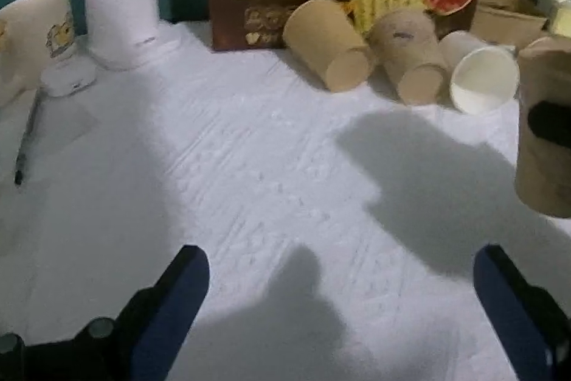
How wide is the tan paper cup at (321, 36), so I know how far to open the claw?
5.8 cm
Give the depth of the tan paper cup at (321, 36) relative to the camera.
33.9 cm
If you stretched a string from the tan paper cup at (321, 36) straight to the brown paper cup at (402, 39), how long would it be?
7.7 cm
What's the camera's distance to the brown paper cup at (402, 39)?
34.3 cm
